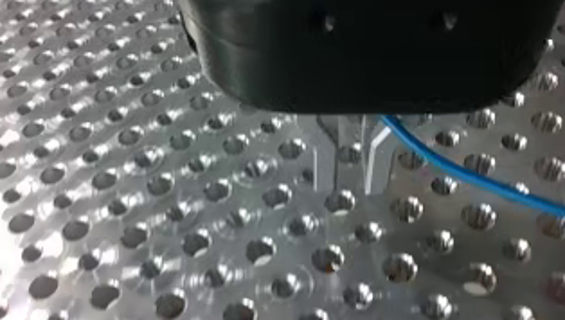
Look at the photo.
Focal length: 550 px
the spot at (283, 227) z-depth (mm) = 164
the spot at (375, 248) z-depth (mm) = 153
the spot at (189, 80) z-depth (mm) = 219
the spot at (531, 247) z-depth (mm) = 146
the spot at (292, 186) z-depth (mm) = 174
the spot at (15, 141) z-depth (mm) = 209
